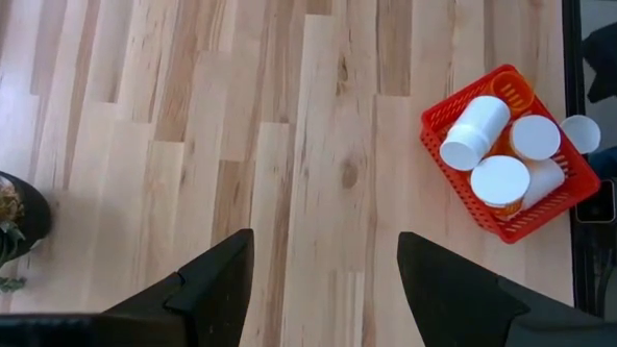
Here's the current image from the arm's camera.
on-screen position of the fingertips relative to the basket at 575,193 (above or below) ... below
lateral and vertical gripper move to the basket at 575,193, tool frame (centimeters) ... 26.1 right; 5.9 down
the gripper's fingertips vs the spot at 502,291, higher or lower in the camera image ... higher
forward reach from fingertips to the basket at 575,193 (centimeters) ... 21.4
